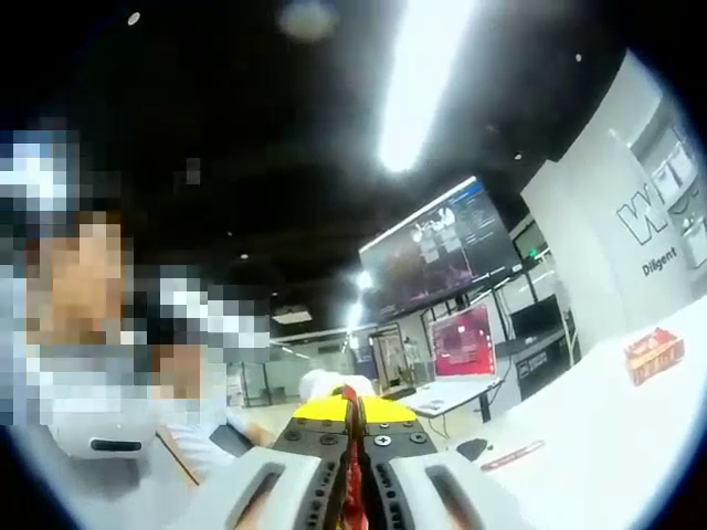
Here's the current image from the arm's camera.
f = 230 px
camera range to the point at 280,398:
4.28 m
real distance the point at 549,303 to the point at 319,159:
3.32 m
farthest of the point at 319,159 and the point at 370,210:
the point at 370,210
the point at 431,151 depth value:
1.89 m
the point at 549,303 range from camera:
2.37 m
camera distance the point at 168,247 minus the point at 531,391:
0.72 m
distance from the point at 168,247 to the point at 370,210:
2.70 m
the point at 431,151 to the point at 531,391 straight line:
2.56 m
